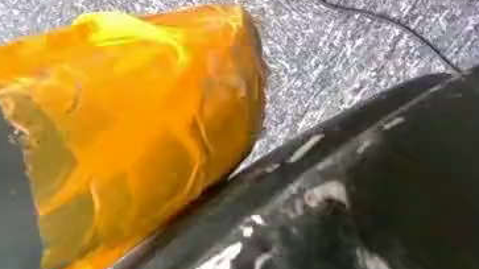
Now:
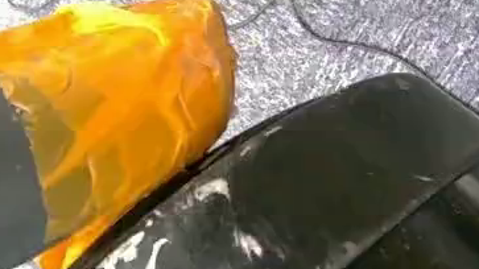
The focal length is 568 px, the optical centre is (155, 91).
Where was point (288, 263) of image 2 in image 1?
out of view
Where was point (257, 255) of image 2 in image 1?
out of view
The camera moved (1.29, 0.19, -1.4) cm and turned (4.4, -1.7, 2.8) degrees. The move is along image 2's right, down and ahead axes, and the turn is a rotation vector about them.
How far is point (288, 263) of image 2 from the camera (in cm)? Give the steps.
In image 1: out of view, so can't triangulate
Estimated depth ≈ 6.4 cm
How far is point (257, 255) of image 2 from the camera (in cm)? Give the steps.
In image 1: out of view, so can't triangulate
Estimated depth ≈ 6.5 cm
